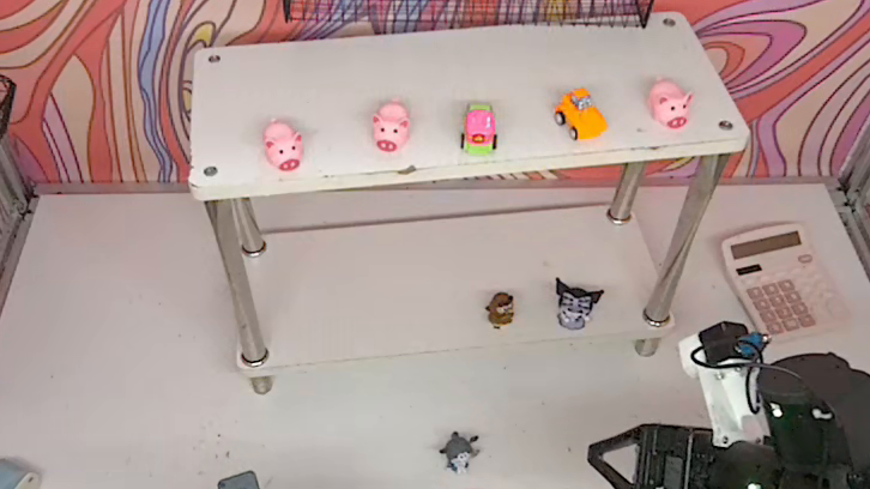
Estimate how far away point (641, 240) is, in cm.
108.7
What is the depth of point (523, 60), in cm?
86.2
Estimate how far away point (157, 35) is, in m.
1.09
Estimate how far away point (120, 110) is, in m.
1.17
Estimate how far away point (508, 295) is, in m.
0.99
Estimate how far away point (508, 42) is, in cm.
87.6
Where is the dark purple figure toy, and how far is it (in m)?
(575, 303), 0.959 m
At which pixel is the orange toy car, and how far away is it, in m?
(574, 113), 0.777 m
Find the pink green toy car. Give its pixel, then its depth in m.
(478, 137), 0.749 m
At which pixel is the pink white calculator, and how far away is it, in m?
(780, 281), 1.104 m
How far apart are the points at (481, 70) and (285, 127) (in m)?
0.21
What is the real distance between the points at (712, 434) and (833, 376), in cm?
11.7
